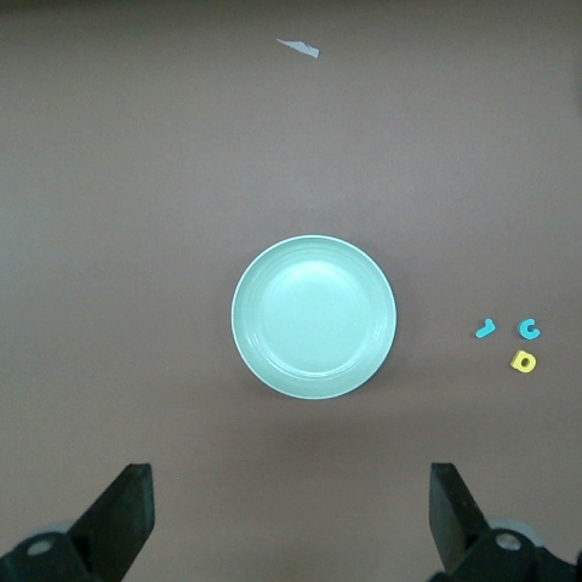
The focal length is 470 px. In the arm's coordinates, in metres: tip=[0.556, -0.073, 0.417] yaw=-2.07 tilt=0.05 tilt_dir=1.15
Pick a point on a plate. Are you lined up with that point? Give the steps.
Plate: at (314, 314)
Where the gripper would land: (330, 315)
Offset right in the image: about -0.019 m
Offset up in the image: about 0.002 m
Image right, in the arm's axes = (cos(yaw), sin(yaw)) = (cos(-2.07), sin(-2.07)) = (-0.479, -0.878)
Image up, in the arm's axes = (-sin(yaw), cos(yaw)) = (0.878, -0.479)
Move = offset right * image right + offset up * image up = -0.019 * (-0.479, -0.878) + 0.002 * (0.878, -0.479) = (0.011, 0.016) m
Goal = tip + move = (0.556, -0.073) + (0.011, 0.016) = (0.567, -0.057) m
Length of the move = sqrt(0.011^2 + 0.016^2) = 0.019 m
Lined up (within 0.02 m)? 0.019 < 0.02, so yes
